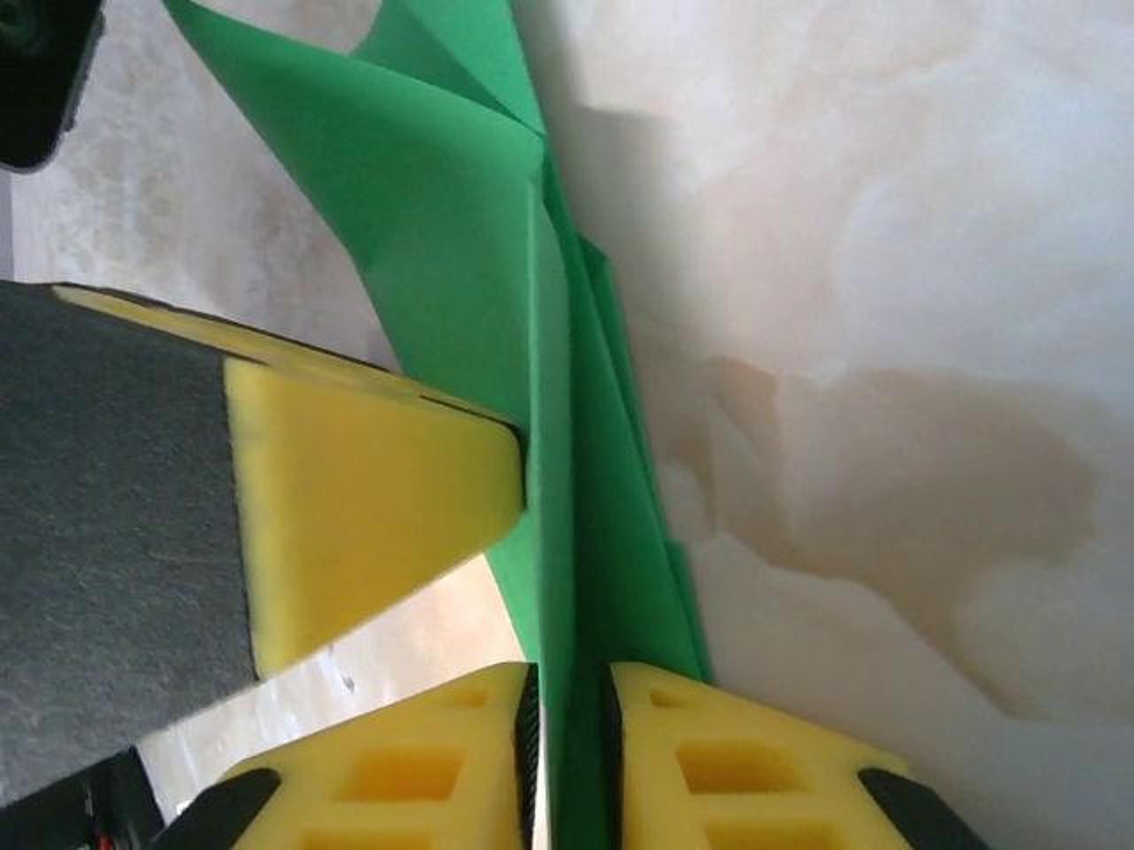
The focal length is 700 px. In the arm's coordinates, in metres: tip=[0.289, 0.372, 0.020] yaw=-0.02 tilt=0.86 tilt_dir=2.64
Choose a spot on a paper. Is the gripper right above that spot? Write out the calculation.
Paper: pixel (463, 193)
Where the gripper would land: (571, 695)
Error right in the picture ≈ -0.025 m
Error up in the picture ≈ 0.071 m
Picture right, in the arm's axes = (cos(yaw), sin(yaw)) = (cos(-0.02), sin(-0.02)) = (1.000, -0.020)
Picture up, in the arm's axes = (-sin(yaw), cos(yaw)) = (0.020, 1.000)
Move = error right · picture right + error up · picture up = -0.025 · (1.000, -0.020) + 0.071 · (0.020, 1.000) = (-0.024, 0.071) m
Goal = tip + move = (0.289, 0.372) + (-0.024, 0.071) = (0.265, 0.443) m
Length of the move = √((-0.024)² + 0.071²) = 0.075 m
Lined up (within 0.02 m)? 0.075 ≥ 0.02, so no
